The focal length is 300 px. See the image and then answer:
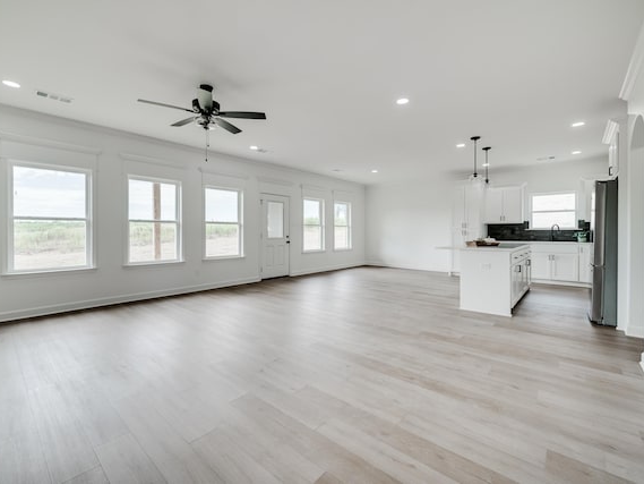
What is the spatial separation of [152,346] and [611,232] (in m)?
5.56

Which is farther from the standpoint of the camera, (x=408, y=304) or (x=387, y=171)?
(x=387, y=171)

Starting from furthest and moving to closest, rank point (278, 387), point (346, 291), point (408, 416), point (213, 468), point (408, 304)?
point (346, 291)
point (408, 304)
point (278, 387)
point (408, 416)
point (213, 468)

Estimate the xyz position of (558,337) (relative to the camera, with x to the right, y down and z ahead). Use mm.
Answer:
(2639, 1067, 3499)

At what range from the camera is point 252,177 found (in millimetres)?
7002

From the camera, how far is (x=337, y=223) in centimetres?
956

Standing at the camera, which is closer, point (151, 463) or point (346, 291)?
point (151, 463)

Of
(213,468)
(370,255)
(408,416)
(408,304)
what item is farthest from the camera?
(370,255)

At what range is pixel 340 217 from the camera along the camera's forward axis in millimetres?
9665

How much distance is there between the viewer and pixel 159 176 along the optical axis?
17.5 feet

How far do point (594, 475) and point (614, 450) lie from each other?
309 mm

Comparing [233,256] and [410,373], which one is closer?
[410,373]

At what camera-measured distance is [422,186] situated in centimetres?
931

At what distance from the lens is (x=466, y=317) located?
4.20 m

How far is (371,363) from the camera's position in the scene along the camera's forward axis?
274 centimetres

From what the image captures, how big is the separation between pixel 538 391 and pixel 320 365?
1652 millimetres

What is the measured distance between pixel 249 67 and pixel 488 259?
3.96m

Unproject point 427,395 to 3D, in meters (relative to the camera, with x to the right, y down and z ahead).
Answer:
(0.76, 1.11, 2.22)

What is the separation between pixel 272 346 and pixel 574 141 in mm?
6248

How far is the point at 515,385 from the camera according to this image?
238 centimetres

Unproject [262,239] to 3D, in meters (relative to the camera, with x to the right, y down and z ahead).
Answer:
(-1.47, -0.05, 7.26)

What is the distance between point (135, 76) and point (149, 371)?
297 cm

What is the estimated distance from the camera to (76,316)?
4098 mm
